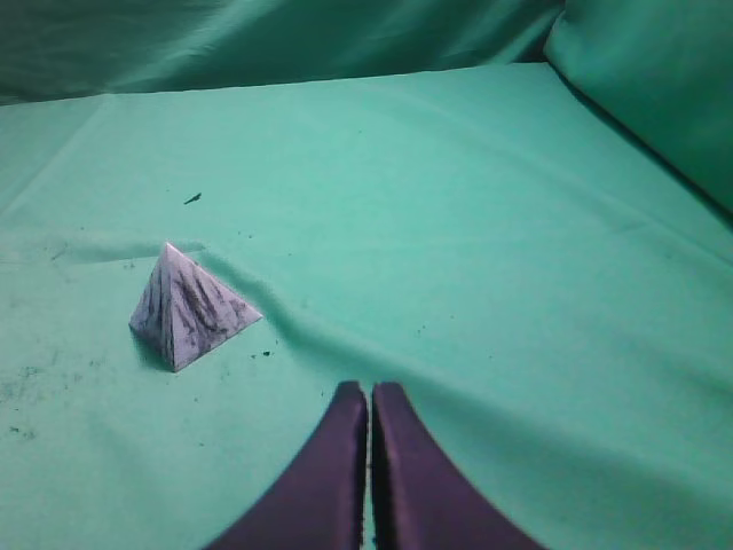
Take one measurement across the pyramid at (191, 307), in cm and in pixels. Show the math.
Actual size ≈ 5.3 cm
Edges: (155, 353), (214, 279)
Size in pixels = √((214 − 155)² + (353 − 279)²) = 95 px
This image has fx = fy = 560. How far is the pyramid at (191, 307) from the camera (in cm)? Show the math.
Distance from the camera = focal length × actual size ÷ size in pixels = 560 × 5.3 ÷ 95 = 31.2 cm
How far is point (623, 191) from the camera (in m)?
0.41
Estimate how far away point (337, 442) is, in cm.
8.8
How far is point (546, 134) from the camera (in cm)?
49.8
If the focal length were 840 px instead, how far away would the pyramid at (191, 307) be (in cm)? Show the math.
Distance from the camera = focal length × actual size ÷ size in pixels = 840 × 5.3 ÷ 95 = 46.9 cm
